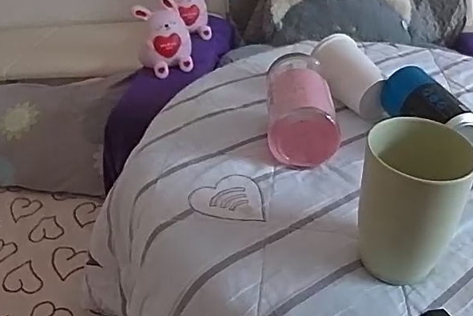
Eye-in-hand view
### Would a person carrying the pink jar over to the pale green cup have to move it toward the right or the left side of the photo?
right

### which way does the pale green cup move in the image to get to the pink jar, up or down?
up

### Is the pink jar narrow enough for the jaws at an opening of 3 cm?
No.

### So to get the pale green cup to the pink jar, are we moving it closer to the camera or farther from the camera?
farther

